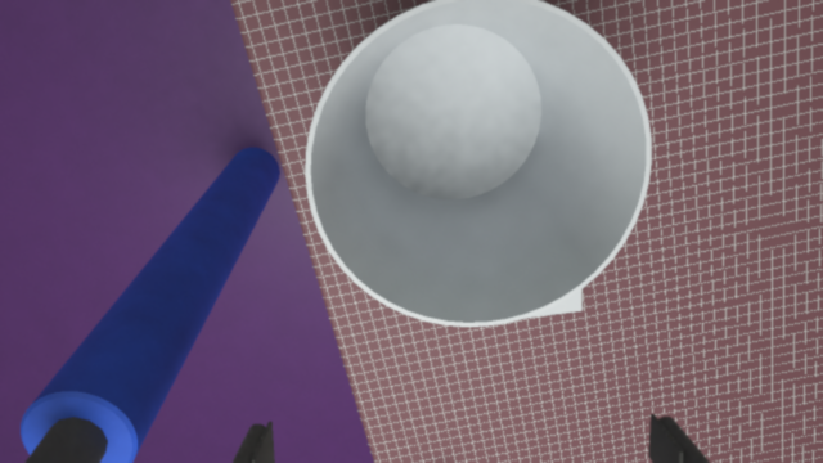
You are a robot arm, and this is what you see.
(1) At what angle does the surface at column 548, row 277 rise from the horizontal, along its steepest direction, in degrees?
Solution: 81°
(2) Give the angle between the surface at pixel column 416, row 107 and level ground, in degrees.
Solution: 0°
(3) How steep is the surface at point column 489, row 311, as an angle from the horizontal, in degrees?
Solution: 81°
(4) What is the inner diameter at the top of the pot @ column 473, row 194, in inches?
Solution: 6 inches
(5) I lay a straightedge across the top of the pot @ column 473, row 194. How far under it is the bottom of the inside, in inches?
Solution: 5 inches
